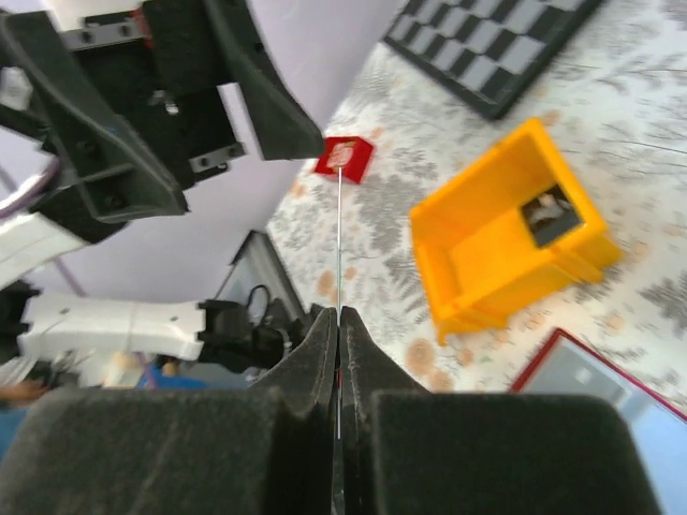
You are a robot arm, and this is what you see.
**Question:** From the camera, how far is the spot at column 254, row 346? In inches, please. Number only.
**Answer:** 23.4

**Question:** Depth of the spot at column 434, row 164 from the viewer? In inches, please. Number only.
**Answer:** 20.6

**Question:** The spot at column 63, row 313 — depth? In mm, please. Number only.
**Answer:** 479

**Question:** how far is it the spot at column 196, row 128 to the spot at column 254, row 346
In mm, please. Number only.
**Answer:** 394

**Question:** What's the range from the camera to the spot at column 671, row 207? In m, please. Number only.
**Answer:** 0.315

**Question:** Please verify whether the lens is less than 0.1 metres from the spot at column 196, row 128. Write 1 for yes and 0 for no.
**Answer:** 0

